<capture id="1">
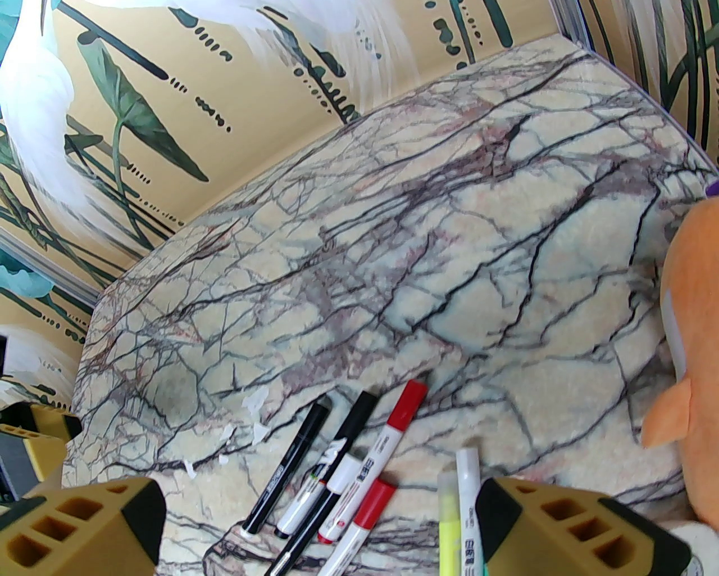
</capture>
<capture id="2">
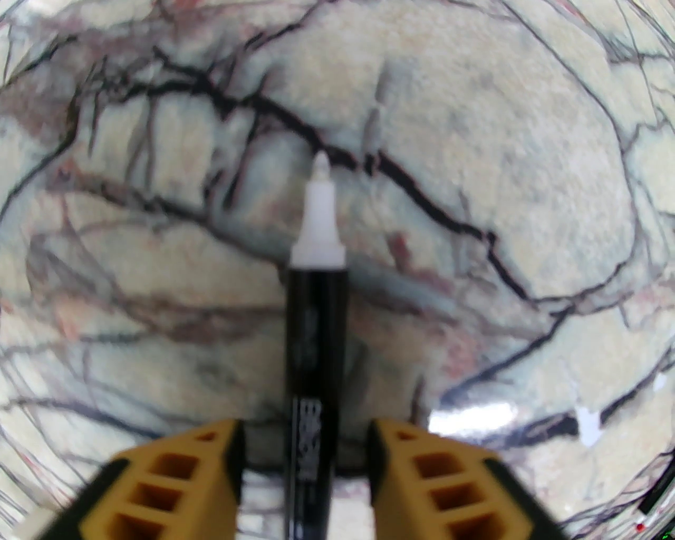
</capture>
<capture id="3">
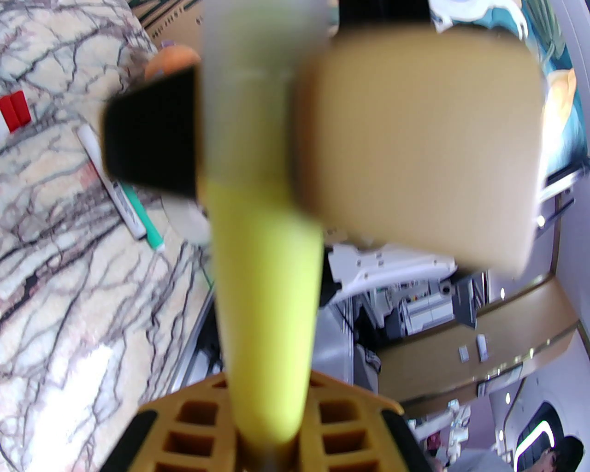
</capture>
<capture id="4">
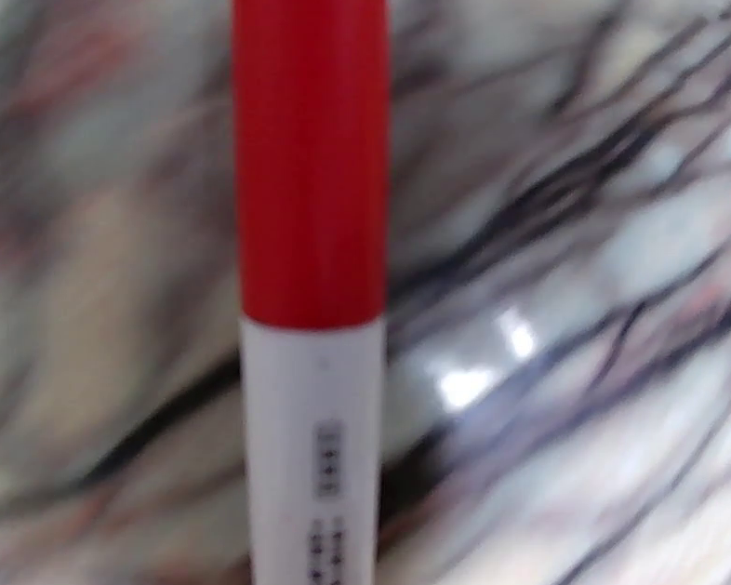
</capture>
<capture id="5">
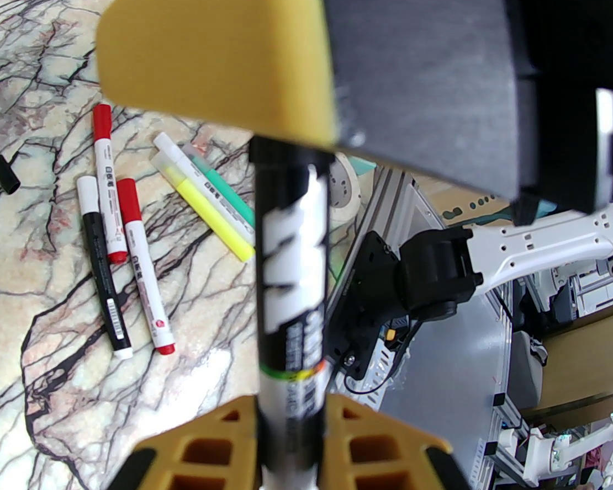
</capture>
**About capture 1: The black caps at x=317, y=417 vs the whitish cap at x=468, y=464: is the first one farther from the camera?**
Yep

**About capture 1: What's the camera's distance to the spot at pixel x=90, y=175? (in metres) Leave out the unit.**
0.580

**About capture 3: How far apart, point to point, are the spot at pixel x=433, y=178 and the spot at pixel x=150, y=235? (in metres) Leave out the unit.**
0.327

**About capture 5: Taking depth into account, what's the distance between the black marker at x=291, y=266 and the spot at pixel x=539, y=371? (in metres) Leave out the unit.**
3.187

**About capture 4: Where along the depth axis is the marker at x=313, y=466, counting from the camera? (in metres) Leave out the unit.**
0.063

